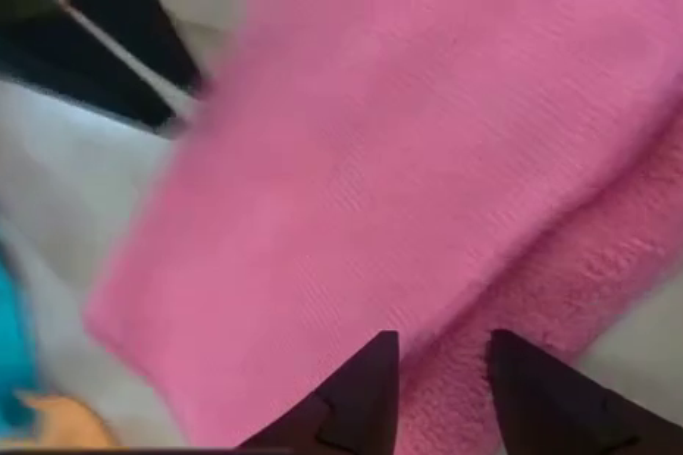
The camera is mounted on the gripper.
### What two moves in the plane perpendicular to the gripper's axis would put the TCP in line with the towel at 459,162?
right 0.002 m; up 0.038 m

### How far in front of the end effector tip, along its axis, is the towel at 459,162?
0.026 m

